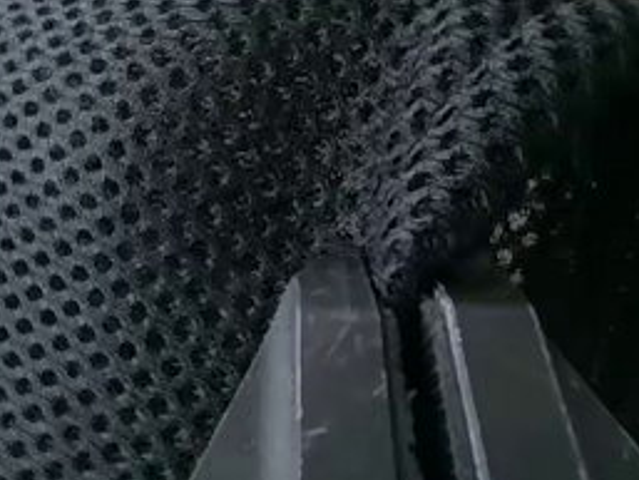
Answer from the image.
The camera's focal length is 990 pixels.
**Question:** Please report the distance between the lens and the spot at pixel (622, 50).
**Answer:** Its depth is about 93 millimetres.

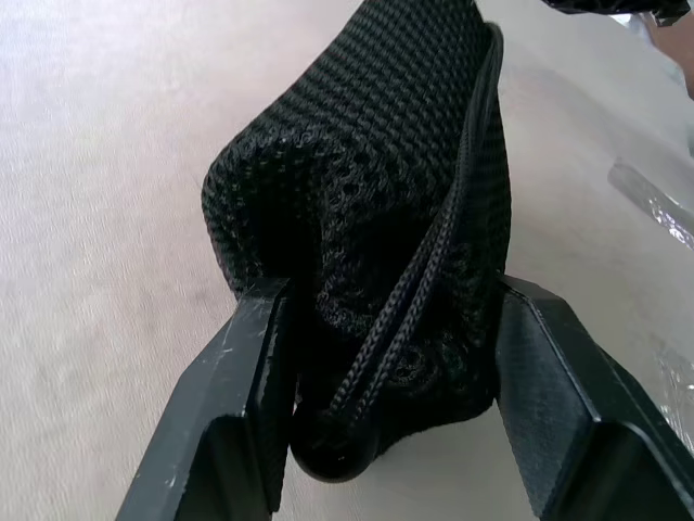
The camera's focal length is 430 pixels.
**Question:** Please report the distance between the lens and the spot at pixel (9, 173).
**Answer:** Its depth is about 129 millimetres.

